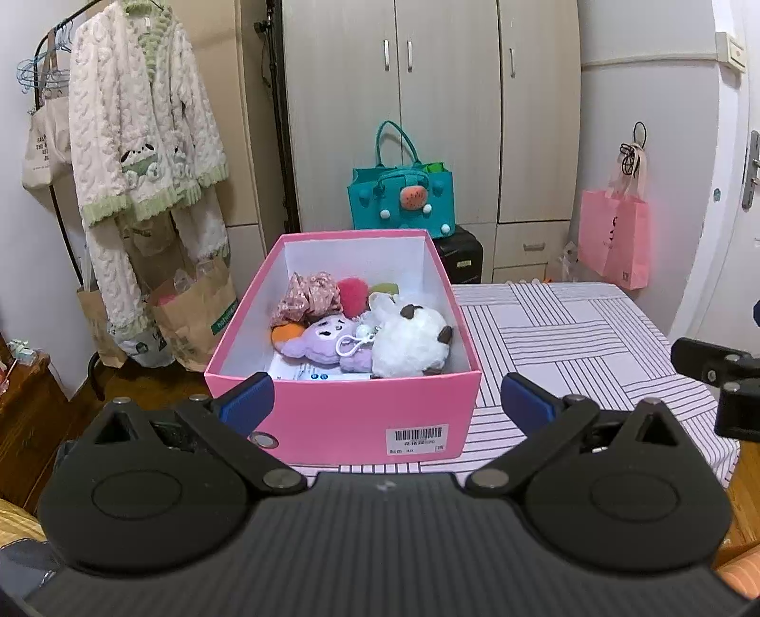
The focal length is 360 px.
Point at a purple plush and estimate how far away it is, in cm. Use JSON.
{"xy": [328, 340], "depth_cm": 39.0}
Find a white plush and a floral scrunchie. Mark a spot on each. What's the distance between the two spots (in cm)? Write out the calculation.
White plush: pixel (413, 342), depth: about 32.7 cm
Floral scrunchie: pixel (311, 297), depth: about 40.8 cm
Difference in the image plane: about 11.9 cm
Depth difference = 40.8 - 32.7 = 8.1 cm
Total distance = sqrt(difference in the image plane^2 + depth difference^2) = sqrt(11.9^2 + 8.1^2) = 14.4 cm
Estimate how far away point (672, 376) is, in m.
0.346
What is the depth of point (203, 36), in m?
0.869
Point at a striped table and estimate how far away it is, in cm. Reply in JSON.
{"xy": [561, 332], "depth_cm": 44.8}
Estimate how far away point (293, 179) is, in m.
1.093
